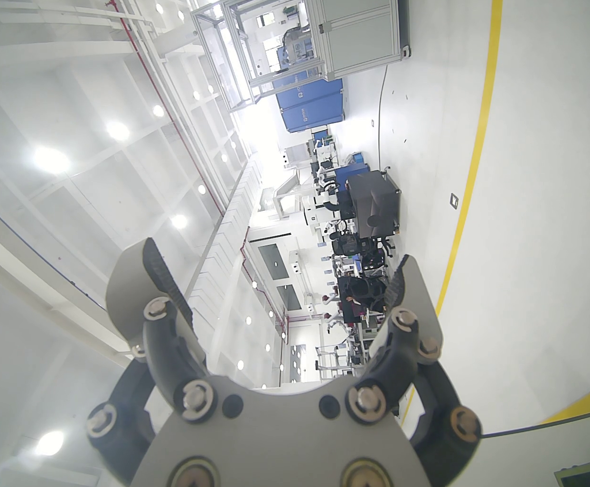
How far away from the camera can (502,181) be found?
3.776 ft

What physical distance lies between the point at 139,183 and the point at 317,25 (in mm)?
4233

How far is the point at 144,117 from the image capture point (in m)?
4.635

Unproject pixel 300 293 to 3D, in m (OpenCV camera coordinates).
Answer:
(0.177, 1.700, 7.815)

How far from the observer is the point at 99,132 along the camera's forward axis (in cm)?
367.0

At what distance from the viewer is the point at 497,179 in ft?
3.912

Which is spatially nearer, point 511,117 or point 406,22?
point 511,117

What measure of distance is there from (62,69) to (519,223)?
5948 mm

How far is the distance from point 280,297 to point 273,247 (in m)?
1.893

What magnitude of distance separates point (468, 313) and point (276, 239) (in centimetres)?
594.5

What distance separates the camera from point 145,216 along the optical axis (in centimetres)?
452.9

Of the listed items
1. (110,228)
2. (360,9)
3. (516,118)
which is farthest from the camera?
(110,228)

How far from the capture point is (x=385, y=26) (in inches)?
68.87

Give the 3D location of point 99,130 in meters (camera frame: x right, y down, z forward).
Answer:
(-3.424, -1.995, 3.671)

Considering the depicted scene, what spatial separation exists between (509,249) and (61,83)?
5.932m

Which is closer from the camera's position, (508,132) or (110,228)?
(508,132)

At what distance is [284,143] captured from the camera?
7.647 m

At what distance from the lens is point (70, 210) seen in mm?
3146

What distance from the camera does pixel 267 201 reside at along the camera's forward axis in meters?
7.718

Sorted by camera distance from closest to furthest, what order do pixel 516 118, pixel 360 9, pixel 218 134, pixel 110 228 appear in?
1. pixel 516 118
2. pixel 360 9
3. pixel 110 228
4. pixel 218 134

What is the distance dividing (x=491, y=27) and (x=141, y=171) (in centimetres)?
531.6

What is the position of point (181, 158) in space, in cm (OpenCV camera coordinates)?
(-285.8, -214.2, 553.3)
